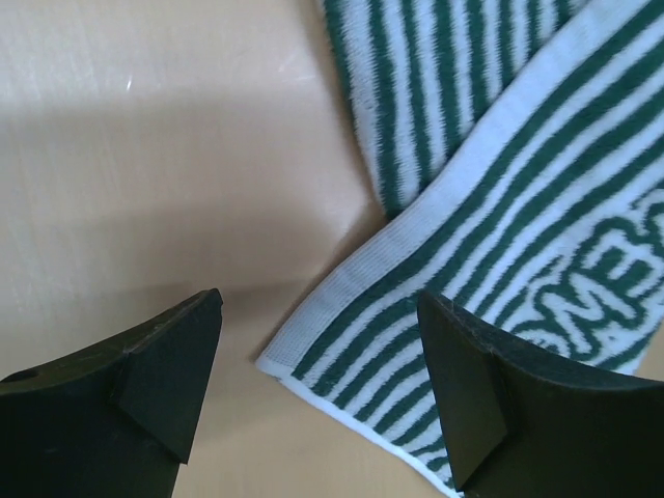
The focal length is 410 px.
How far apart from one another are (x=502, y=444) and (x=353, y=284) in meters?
0.111

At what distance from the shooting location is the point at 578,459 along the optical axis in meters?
0.058

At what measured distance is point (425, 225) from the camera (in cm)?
17.7

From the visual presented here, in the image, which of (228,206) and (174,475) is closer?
(174,475)

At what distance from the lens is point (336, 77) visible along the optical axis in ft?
0.517

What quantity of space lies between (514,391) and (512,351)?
1.7 centimetres

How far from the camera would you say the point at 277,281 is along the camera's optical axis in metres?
0.173

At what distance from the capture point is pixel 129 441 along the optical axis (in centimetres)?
8.3

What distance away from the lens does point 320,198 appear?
169 millimetres

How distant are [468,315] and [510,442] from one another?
45mm

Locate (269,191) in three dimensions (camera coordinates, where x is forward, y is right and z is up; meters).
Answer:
(0.161, -0.026, 0.025)

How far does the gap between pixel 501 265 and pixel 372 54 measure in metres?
0.115

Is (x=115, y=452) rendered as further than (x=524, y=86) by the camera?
No

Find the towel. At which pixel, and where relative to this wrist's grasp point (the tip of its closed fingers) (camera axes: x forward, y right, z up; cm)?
(498, 206), offset (3.7, 8.1, 3.8)

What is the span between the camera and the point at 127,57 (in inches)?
5.14

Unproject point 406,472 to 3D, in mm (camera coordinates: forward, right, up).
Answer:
(240, 43, -130)

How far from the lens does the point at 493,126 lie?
172 mm

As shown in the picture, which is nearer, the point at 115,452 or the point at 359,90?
the point at 115,452
